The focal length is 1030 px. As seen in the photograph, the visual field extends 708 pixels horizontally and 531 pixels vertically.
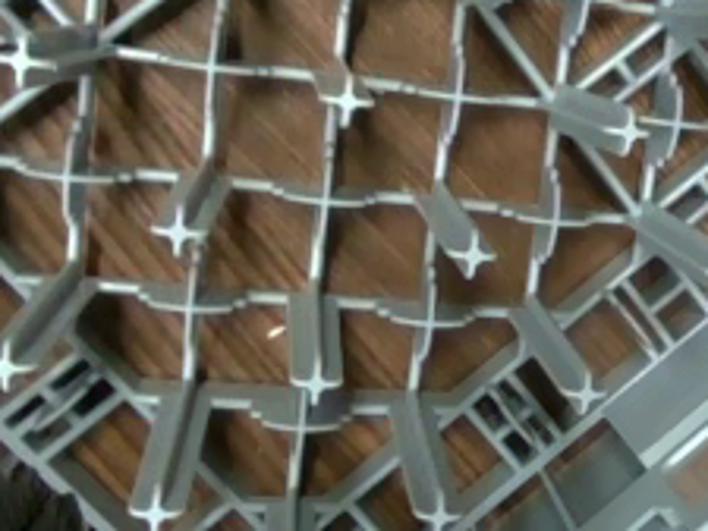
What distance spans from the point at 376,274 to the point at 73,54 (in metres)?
0.12

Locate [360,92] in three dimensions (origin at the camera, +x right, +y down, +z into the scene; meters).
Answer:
(0.003, -0.057, 0.339)

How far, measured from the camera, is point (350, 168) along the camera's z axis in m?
0.35

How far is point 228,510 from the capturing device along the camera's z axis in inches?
14.61

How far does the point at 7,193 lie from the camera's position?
1.151 feet

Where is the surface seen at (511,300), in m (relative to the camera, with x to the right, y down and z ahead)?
(0.057, 0.012, 0.365)

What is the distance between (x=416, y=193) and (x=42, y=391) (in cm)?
13.4

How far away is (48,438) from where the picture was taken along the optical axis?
1.201ft

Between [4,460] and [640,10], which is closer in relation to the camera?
[640,10]

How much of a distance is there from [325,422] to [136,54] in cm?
13.7

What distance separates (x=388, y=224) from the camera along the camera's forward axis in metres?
0.36

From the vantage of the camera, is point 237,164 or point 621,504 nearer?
point 621,504

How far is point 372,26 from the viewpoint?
341 mm

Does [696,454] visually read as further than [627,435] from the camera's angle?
No

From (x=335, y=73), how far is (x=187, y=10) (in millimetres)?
49

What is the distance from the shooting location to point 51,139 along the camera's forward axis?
0.34 metres

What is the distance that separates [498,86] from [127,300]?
141 millimetres

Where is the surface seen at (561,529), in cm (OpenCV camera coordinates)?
(6.9, 8.8, 34.1)

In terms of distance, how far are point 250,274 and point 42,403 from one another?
76mm

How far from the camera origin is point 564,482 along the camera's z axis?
36.7cm

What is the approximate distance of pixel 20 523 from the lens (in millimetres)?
97
